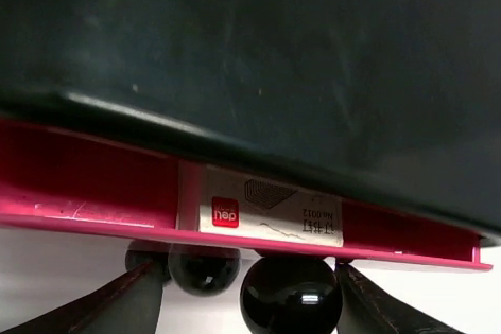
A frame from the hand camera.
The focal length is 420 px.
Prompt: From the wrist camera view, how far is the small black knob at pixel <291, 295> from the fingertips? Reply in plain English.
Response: The separation between the fingertips and the small black knob at pixel <291, 295> measures 3.1 cm.

